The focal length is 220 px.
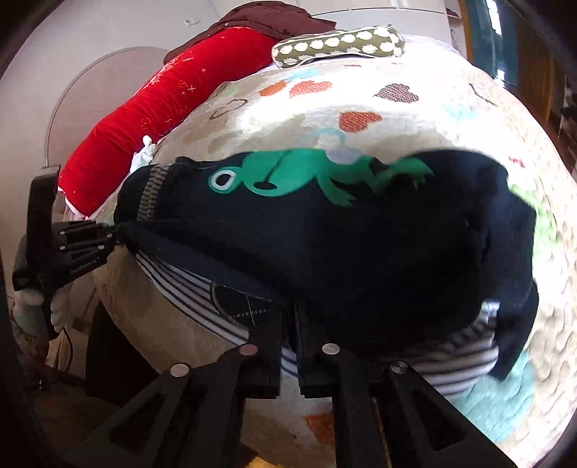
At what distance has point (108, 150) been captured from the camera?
1.332ft

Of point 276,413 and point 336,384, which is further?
point 276,413

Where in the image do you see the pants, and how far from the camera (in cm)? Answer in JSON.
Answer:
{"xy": [361, 252], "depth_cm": 10.7}

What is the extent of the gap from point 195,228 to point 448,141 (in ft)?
0.703

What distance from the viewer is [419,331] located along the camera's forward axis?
0.292ft

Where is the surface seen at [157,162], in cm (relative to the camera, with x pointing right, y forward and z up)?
(-22.7, 32.8, 15.5)

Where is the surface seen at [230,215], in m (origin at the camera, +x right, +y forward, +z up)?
(-0.036, 0.144, 0.022)

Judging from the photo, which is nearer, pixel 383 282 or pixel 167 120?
pixel 383 282

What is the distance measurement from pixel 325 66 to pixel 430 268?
44.7 cm

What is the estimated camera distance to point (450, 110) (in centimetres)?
15.2

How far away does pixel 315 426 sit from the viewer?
0.079m

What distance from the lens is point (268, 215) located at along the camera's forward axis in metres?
0.132

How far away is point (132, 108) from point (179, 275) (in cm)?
58.5

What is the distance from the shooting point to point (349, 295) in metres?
0.104

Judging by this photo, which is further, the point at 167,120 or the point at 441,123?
the point at 167,120

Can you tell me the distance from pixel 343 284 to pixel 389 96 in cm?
24.3

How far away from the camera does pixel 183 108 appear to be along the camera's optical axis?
52.5 cm

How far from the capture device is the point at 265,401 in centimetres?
9.3
